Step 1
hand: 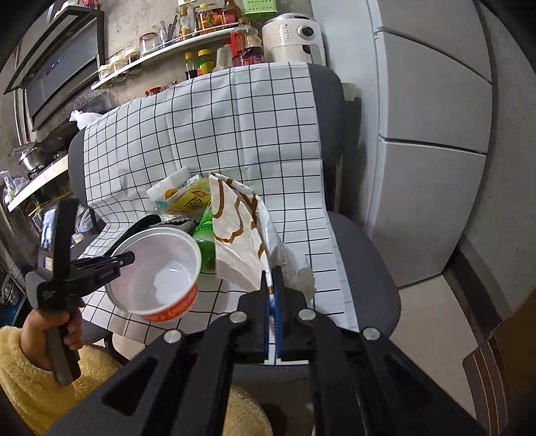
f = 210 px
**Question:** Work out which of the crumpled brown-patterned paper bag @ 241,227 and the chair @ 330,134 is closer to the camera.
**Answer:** crumpled brown-patterned paper bag

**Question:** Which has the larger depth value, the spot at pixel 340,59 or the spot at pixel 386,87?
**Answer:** spot at pixel 340,59

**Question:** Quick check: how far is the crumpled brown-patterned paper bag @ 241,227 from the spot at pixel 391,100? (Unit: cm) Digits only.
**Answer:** 43.3

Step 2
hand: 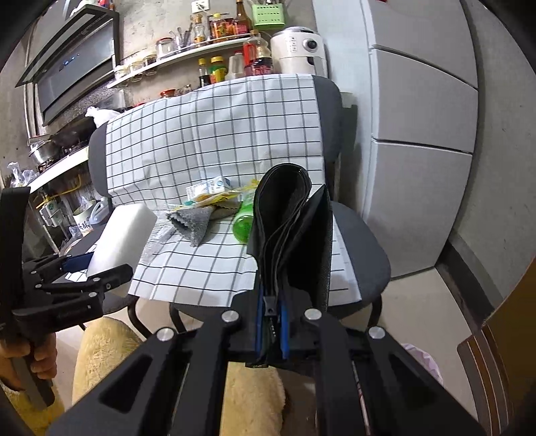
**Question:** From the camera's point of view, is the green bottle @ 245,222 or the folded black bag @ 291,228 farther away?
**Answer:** green bottle

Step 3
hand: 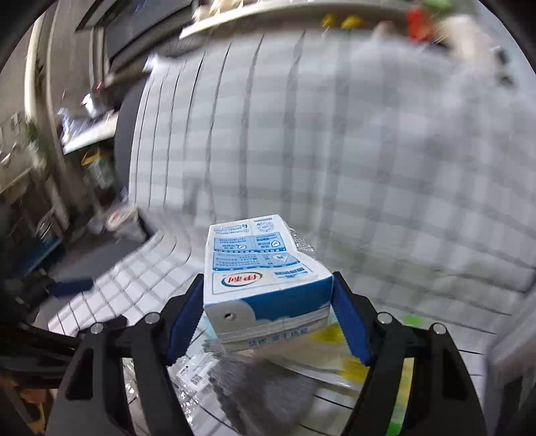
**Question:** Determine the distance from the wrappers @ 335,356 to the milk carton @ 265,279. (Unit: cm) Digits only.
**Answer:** 13.5

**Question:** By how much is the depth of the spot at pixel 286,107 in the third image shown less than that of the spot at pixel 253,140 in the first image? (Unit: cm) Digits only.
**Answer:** 25.2

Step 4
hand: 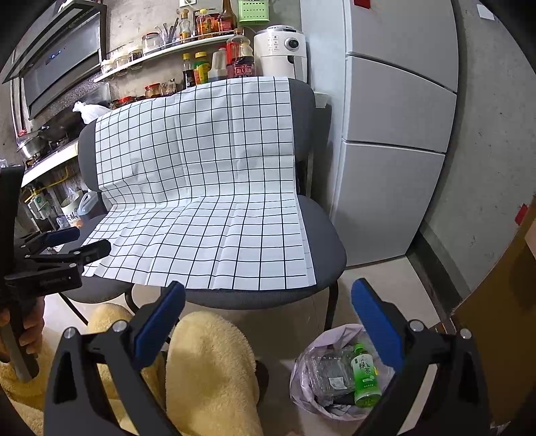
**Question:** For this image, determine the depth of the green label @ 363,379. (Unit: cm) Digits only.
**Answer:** 36.1

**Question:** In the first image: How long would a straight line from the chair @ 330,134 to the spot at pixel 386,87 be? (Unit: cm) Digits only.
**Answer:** 17.7

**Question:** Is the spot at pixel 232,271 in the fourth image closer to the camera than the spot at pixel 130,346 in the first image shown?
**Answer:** No

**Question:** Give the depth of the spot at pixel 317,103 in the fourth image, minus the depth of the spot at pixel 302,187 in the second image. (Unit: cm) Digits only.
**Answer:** 43.8

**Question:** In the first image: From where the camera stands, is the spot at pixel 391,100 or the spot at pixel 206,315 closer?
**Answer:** spot at pixel 206,315

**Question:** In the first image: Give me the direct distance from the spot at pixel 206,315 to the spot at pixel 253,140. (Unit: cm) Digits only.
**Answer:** 35.6

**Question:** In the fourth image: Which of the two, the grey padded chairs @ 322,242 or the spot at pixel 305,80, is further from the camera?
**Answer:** spot at pixel 305,80

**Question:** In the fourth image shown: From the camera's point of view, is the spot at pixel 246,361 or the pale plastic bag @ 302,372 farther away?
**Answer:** pale plastic bag @ 302,372

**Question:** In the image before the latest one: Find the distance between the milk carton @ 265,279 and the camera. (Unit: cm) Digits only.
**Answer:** 9.9

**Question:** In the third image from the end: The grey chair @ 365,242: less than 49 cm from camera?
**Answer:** Yes

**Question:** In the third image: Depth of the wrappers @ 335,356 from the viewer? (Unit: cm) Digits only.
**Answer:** 16.2

